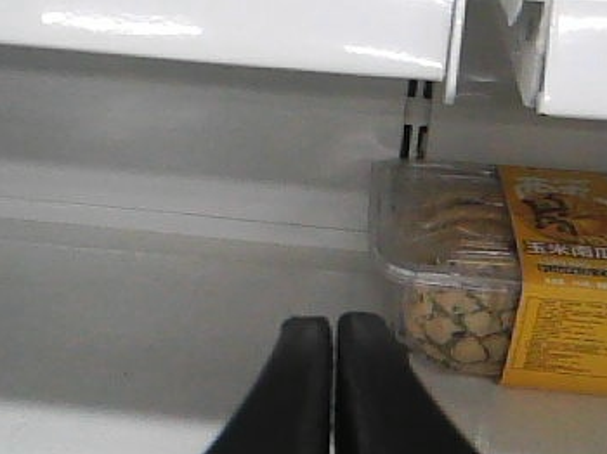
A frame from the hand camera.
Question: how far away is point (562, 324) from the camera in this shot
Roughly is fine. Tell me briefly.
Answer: Looking through the camera, point (562, 324) is about 48 centimeters away.

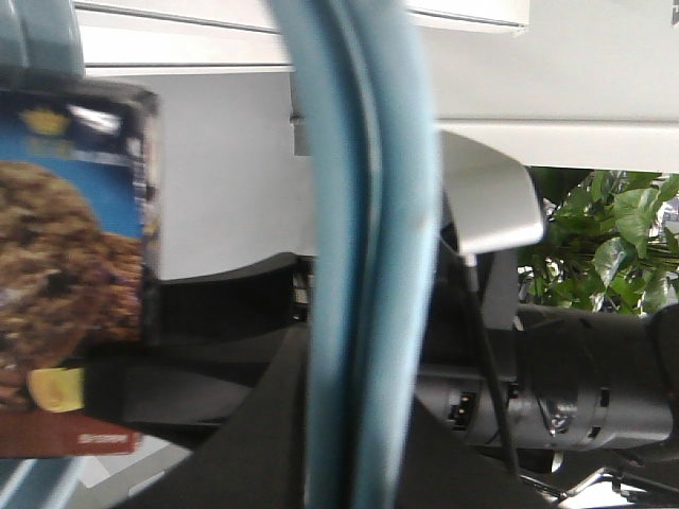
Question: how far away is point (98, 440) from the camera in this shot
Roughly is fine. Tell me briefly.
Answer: Looking through the camera, point (98, 440) is about 16 centimeters away.

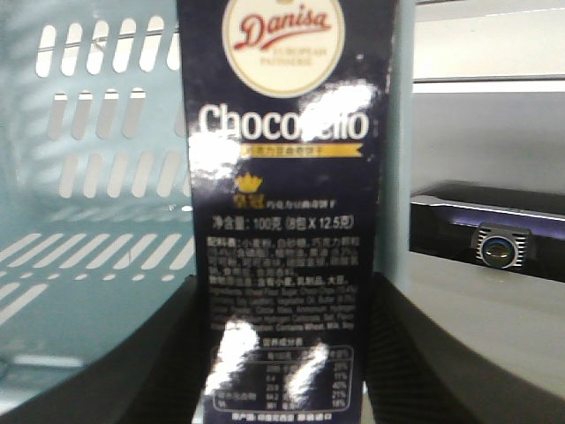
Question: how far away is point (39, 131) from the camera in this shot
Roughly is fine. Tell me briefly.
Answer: Looking through the camera, point (39, 131) is about 30 centimeters away.

